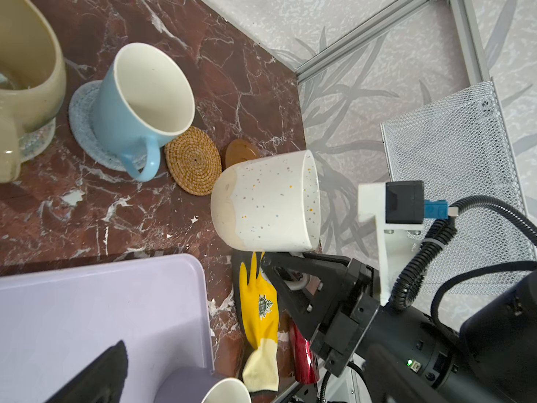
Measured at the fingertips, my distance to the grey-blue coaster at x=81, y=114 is 31 centimetres.
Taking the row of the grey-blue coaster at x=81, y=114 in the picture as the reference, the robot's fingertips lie below it.
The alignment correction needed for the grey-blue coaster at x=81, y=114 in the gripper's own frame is 18 centimetres left and 6 centimetres up.
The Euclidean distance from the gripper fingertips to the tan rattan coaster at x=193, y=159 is 34 centimetres.
